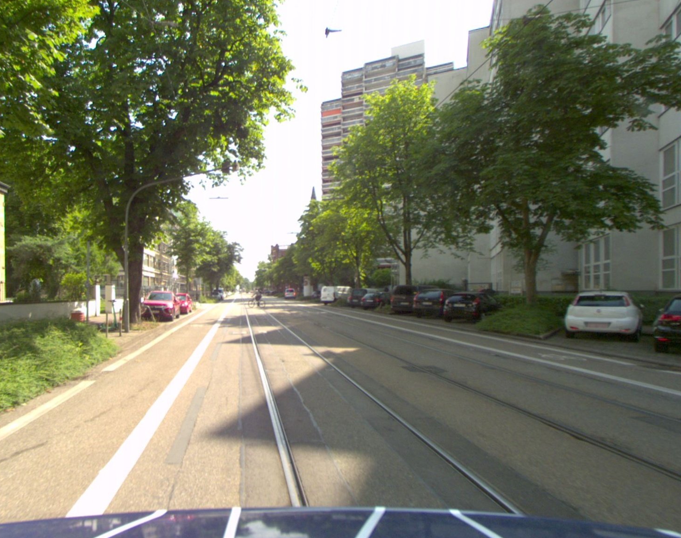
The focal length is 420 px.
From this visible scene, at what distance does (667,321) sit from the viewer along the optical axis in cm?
1198

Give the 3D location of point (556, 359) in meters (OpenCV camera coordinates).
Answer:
(4.77, 2.16, 11.33)

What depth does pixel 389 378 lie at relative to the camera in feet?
26.9

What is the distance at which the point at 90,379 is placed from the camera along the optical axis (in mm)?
7670

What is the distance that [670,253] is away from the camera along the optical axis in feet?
80.3

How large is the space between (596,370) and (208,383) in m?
7.82

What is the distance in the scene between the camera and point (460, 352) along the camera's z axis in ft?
39.6

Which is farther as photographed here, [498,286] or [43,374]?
[498,286]

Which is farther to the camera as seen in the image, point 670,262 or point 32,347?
point 670,262

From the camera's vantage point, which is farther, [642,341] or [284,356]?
[642,341]

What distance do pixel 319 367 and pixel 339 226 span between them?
3793cm

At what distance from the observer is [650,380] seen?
922cm

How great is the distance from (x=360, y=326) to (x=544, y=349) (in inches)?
286

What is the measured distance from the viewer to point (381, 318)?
2431 cm

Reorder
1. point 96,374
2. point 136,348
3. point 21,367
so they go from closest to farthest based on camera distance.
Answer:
point 21,367, point 96,374, point 136,348

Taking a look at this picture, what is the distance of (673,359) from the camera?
471 inches

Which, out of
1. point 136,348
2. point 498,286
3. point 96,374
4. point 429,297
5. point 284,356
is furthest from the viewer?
point 498,286

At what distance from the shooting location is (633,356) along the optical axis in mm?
12076

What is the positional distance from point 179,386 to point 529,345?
10.8 meters

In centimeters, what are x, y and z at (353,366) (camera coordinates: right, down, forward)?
(16, 209, 927)

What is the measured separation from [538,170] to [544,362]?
852 cm

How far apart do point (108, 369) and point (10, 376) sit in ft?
10.5

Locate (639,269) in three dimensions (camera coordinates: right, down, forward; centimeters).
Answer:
(1372, 15, 2467)
